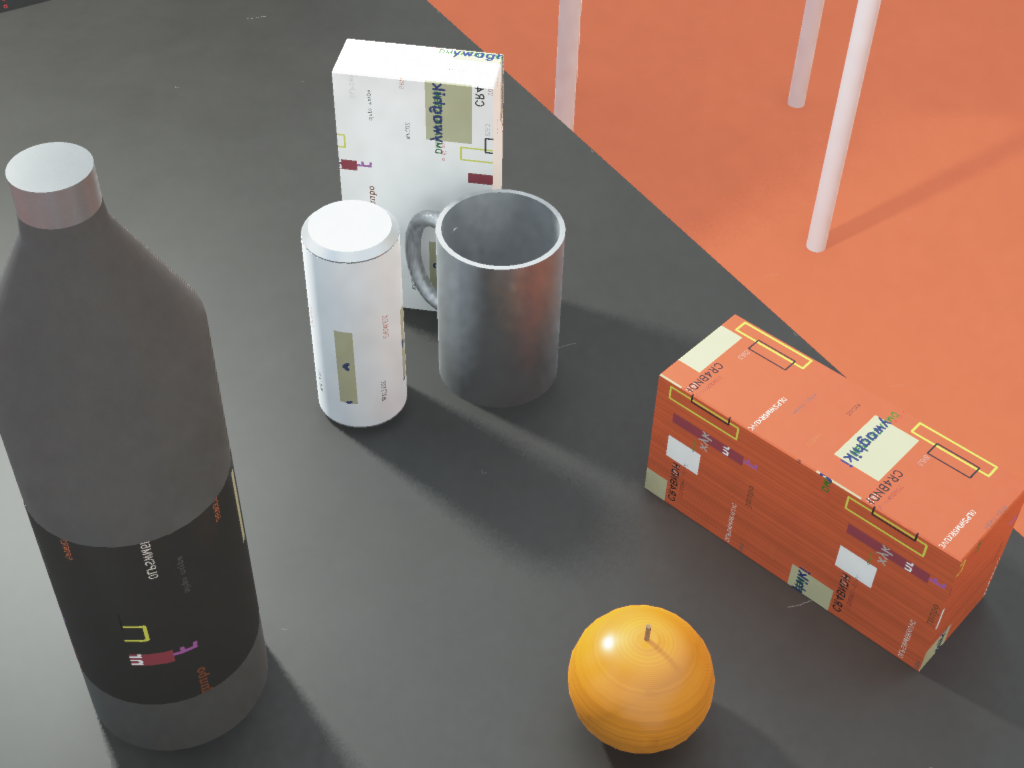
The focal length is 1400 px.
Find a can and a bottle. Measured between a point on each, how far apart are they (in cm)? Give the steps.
Can: at (356, 311), depth: about 76.2 cm
Bottle: at (125, 462), depth: about 53.5 cm
Offset across the image: about 9.4 cm
Depth offset = 76.2 - 53.5 = 22.7 cm
Straight-line distance = sqrt(offset across the image^2 + depth offset^2) = sqrt(9.4^2 + 22.7^2) = 24.6 cm
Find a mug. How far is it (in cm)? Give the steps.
Pixel: (494, 303)
Edges: (485, 190), (485, 405)
Span in the image = 405 - 190 = 215 px
Physical span: about 12.8 cm
Distance = focal length * physical span / span in the image = 1400 * 12.8 / 215 = 83.3 cm
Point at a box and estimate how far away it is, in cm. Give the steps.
Pixel: (417, 133)
Edges: (340, 174), (501, 177)
Span in the image = sqrt((501 - 340)^2 + (177 - 174)^2) = 161 px
Physical span: about 9.7 cm
Distance = focal length * physical span / span in the image = 1400 * 9.7 / 161 = 84.3 cm
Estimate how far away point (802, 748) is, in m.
0.682
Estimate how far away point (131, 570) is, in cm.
57.8
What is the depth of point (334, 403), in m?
0.817
